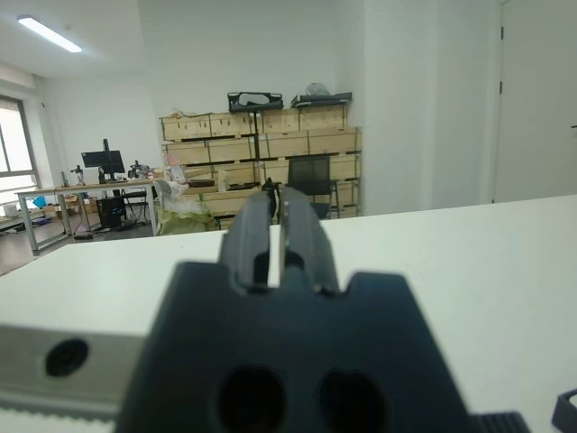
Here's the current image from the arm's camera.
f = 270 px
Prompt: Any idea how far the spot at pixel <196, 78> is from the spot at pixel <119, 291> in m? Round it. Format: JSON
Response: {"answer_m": 3.2}

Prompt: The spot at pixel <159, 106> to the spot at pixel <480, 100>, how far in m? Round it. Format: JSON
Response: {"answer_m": 3.3}

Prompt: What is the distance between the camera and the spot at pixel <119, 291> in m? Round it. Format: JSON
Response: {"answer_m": 0.4}

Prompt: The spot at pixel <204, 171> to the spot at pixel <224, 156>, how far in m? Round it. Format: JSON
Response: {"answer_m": 0.3}

